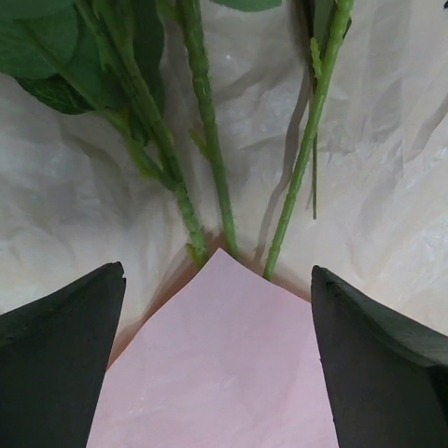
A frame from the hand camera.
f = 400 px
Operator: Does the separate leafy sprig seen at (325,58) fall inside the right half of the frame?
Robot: Yes.
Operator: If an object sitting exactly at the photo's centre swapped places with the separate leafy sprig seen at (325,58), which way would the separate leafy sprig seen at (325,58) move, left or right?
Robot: Left.
